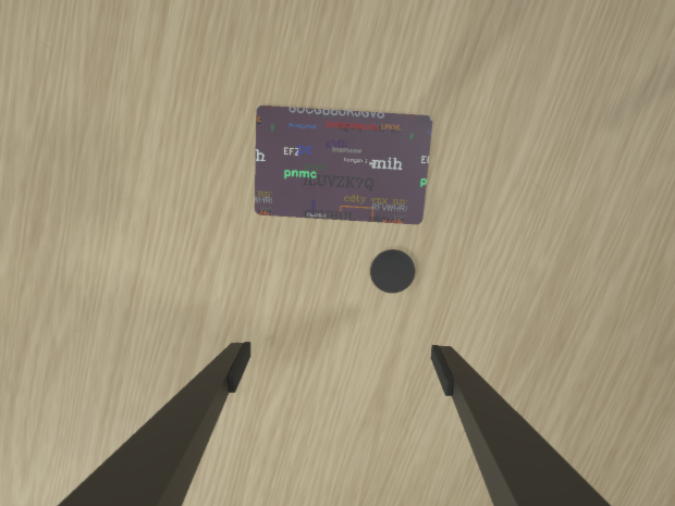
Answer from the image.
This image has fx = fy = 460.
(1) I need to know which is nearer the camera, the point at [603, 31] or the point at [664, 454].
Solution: The point at [603, 31]
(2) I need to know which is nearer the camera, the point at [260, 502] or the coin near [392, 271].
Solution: The coin near [392, 271]
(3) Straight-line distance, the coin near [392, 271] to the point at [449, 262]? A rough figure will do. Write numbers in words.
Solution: Three centimetres
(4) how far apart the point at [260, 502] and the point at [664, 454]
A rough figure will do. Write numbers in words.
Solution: Twenty-four centimetres
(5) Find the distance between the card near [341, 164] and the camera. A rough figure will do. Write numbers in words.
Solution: Twenty-three centimetres
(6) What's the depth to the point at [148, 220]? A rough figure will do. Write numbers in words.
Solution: Twenty-four centimetres
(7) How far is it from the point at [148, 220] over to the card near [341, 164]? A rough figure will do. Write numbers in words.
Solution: Ten centimetres
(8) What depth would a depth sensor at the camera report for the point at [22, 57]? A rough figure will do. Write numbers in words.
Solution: Twenty-two centimetres
